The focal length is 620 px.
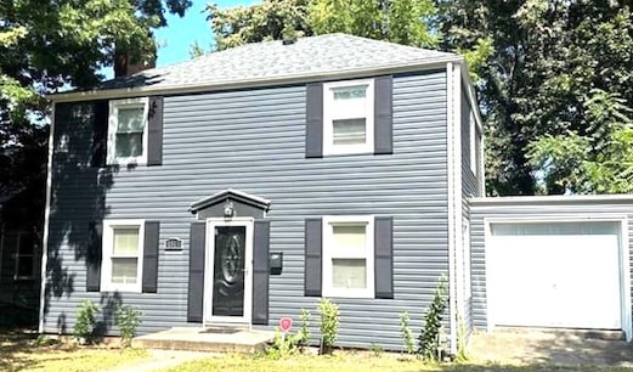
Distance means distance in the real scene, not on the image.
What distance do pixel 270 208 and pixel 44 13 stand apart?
548cm

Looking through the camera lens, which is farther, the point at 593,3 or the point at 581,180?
the point at 593,3

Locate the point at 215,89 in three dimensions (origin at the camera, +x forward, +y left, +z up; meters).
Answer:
(11.99, 1.93, 1.86)

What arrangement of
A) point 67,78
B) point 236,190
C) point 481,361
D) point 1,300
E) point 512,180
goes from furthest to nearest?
point 512,180 > point 1,300 > point 67,78 > point 236,190 > point 481,361

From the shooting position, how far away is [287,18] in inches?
1016

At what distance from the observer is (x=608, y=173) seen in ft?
50.4

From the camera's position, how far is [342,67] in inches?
439

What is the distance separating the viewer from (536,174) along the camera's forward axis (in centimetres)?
2282

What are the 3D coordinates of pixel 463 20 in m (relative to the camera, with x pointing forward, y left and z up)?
(23.25, -5.55, 6.26)

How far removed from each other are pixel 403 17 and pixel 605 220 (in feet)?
42.2

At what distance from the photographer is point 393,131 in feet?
34.8

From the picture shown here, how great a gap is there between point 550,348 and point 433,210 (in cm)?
320

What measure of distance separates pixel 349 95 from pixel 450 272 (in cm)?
361

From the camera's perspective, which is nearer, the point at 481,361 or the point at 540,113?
the point at 481,361

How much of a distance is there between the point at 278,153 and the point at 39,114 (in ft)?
23.0

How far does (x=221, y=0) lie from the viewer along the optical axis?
27944 mm

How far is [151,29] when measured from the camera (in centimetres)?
1564

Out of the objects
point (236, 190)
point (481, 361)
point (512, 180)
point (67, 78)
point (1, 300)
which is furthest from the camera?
point (512, 180)

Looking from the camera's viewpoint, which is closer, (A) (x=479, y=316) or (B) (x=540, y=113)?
(A) (x=479, y=316)

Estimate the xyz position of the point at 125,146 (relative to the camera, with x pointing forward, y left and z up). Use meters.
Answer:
(12.58, 3.83, 0.79)

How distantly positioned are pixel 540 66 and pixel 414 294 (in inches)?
554

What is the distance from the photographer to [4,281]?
18572 millimetres

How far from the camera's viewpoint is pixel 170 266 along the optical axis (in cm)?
1177
